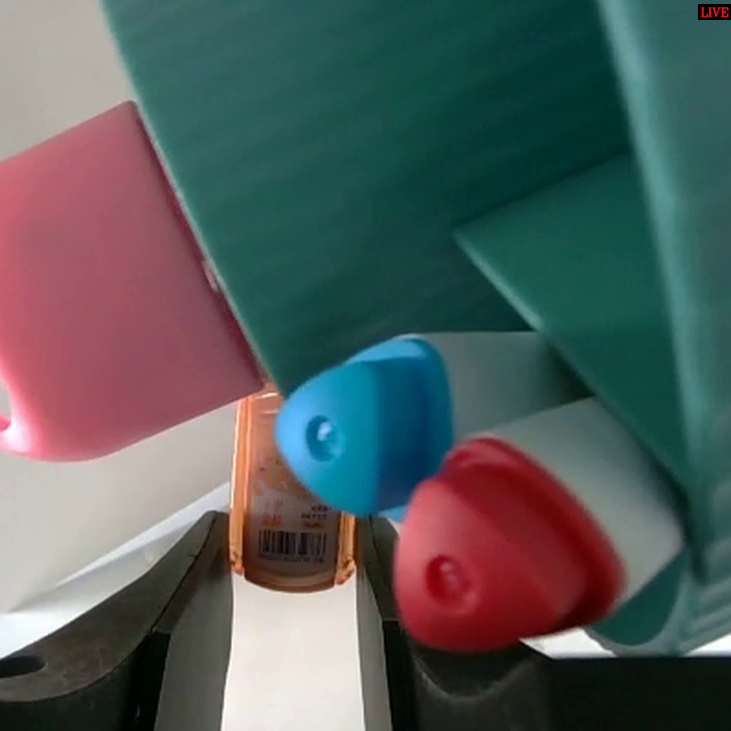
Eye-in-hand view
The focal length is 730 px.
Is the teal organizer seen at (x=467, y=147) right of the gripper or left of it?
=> right
